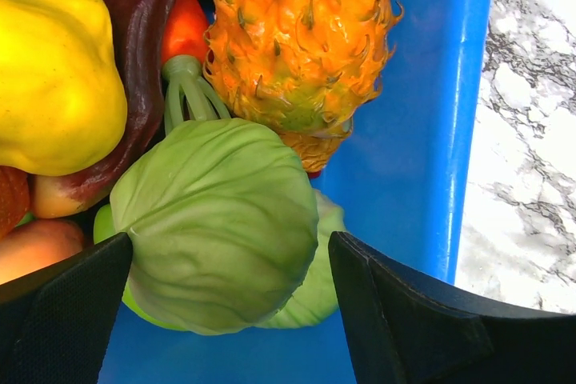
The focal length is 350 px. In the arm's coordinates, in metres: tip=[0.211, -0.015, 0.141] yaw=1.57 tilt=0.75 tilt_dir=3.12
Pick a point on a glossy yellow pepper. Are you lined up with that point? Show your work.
Glossy yellow pepper: at (14, 84)
Where the gripper would land if lowered straight down: (230, 239)
Error right in the image: about -0.073 m
Error up in the image: about 0.060 m
Image right, in the arm's axes = (cos(yaw), sin(yaw)) = (cos(1.57), sin(1.57)) = (0.001, 1.000)
Image up, in the arm's axes = (-sin(yaw), cos(yaw)) = (-1.000, 0.001)
Move = error right * image right + error up * image up = -0.073 * (0.001, 1.000) + 0.060 * (-1.000, 0.001) = (-0.060, -0.073) m
Target = tip + move = (0.211, -0.015) + (-0.060, -0.073) = (0.151, -0.088) m
Length of the move = sqrt((-0.060)^2 + (-0.073)^2) = 0.094 m
Lined up (within 0.02 m)? 0.094 >= 0.02, so no
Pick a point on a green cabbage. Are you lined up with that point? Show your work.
Green cabbage: at (214, 204)
Where the gripper would land if lowered straight down: (230, 239)
Error right in the image: about -0.006 m
Error up in the image: about 0.017 m
Image right, in the arm's axes = (cos(yaw), sin(yaw)) = (cos(1.57), sin(1.57)) = (0.001, 1.000)
Image up, in the arm's axes = (-sin(yaw), cos(yaw)) = (-1.000, 0.001)
Move = error right * image right + error up * image up = -0.006 * (0.001, 1.000) + 0.017 * (-1.000, 0.001) = (-0.017, -0.006) m
Target = tip + move = (0.211, -0.015) + (-0.017, -0.006) = (0.194, -0.021) m
Length of the move = sqrt((-0.017)^2 + (-0.006)^2) = 0.018 m
Lined up (within 0.02 m)? 0.018 < 0.02, so yes
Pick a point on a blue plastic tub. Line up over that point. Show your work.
Blue plastic tub: at (393, 176)
Where the gripper would land if lowered straight down: (230, 239)
Error right in the image: about 0.089 m
Error up in the image: about 0.024 m
Image right, in the arm's axes = (cos(yaw), sin(yaw)) = (cos(1.57), sin(1.57)) = (0.001, 1.000)
Image up, in the arm's axes = (-sin(yaw), cos(yaw)) = (-1.000, 0.001)
Move = error right * image right + error up * image up = 0.089 * (0.001, 1.000) + 0.024 * (-1.000, 0.001) = (-0.024, 0.089) m
Target = tip + move = (0.211, -0.015) + (-0.024, 0.089) = (0.187, 0.074) m
Length of the move = sqrt((-0.024)^2 + 0.089^2) = 0.092 m
Lined up to begin with (within 0.02 m)? 0.092 >= 0.02, so no
